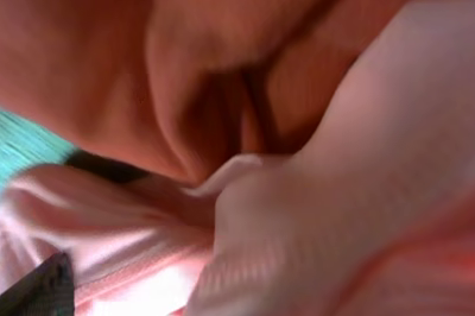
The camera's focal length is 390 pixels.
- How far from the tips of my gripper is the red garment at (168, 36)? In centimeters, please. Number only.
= 5.7
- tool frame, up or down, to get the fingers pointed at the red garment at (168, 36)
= up
